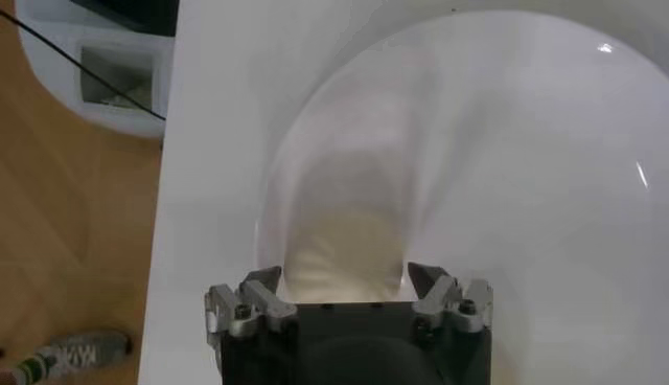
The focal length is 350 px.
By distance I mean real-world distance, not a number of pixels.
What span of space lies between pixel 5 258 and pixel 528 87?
4.749ft

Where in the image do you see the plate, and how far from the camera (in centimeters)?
(503, 157), 24.7 centimeters

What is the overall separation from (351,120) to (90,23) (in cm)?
83.6

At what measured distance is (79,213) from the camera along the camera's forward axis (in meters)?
1.042

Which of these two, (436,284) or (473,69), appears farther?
(473,69)

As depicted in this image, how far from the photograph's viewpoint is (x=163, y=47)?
0.761 m

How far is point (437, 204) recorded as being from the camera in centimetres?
25.1

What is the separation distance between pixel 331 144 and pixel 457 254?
0.397 ft

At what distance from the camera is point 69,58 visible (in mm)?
551

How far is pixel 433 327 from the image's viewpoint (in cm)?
14.9

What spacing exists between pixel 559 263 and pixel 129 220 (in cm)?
111.9

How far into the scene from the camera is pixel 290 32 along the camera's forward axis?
255 mm

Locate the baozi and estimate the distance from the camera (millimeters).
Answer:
[345, 251], 263 millimeters

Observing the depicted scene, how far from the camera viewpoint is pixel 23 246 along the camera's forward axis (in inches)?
41.55

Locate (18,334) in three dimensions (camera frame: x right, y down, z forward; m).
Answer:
(-0.999, 0.424, 1.072)

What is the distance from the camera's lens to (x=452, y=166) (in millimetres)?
249

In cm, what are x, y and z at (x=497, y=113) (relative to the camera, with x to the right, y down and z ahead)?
(11.4, -6.0, 24.3)

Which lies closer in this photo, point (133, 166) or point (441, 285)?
point (441, 285)

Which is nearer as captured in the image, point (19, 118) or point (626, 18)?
point (626, 18)
